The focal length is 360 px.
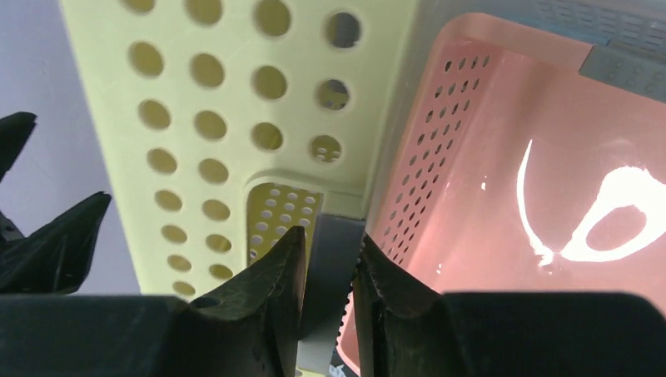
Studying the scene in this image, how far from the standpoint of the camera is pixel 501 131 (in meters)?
0.26

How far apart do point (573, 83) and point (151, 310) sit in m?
0.26

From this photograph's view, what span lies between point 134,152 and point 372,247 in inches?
4.06

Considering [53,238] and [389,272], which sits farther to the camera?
[53,238]

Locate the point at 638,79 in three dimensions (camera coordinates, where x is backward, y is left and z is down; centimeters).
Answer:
(-13.0, -11.2, -4.0)

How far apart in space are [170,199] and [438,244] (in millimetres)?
244

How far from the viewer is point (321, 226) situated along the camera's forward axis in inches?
4.47

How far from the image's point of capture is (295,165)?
13.3 cm

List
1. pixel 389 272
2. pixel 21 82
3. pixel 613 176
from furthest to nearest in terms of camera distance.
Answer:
pixel 21 82 > pixel 613 176 > pixel 389 272

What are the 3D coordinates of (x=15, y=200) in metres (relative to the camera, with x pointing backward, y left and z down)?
(-0.598, 0.531, 0.021)

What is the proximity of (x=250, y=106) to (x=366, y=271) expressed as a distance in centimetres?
7.1

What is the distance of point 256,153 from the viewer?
135mm

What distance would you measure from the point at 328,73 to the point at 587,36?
0.10 metres

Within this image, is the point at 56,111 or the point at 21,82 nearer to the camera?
the point at 21,82

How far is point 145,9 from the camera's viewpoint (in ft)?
0.41

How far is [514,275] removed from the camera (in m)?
0.30

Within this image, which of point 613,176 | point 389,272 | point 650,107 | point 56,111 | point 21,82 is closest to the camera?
point 389,272

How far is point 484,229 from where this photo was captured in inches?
11.60

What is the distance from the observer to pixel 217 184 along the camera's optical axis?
0.474ft

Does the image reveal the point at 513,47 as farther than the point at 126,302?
Yes

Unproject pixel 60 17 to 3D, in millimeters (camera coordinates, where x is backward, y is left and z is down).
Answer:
(-553, 420, -264)

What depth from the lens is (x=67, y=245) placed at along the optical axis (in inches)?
10.28

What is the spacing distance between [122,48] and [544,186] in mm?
264
